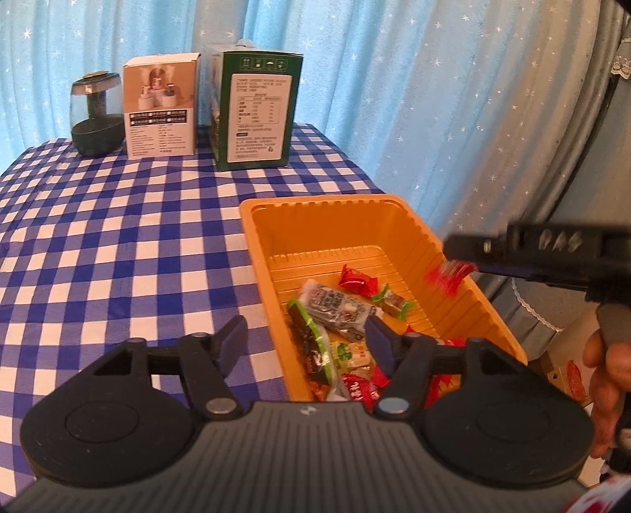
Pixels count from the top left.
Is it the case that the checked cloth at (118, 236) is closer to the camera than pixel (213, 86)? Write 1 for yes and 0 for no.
1
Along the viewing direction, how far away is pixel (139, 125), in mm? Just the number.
439
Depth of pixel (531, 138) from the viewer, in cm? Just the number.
79
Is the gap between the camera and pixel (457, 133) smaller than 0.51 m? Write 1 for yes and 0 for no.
0
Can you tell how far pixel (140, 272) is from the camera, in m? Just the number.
0.30
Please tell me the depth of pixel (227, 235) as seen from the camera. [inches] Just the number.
14
